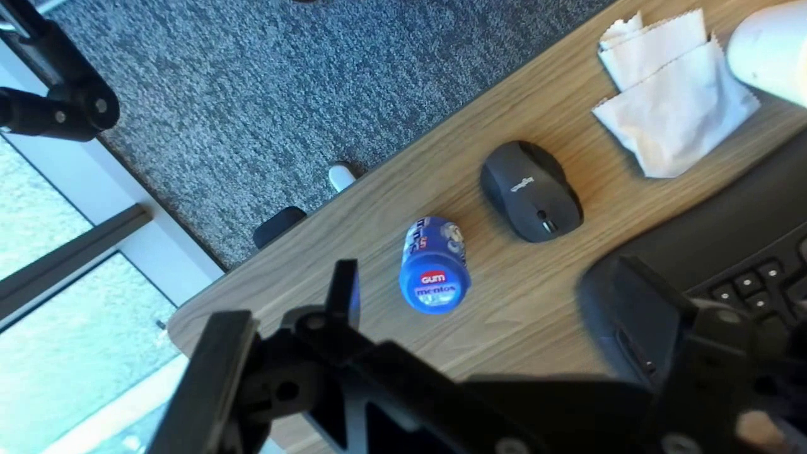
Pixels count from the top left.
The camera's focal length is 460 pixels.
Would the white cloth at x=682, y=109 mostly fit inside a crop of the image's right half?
Yes
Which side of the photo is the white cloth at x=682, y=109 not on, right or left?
Left
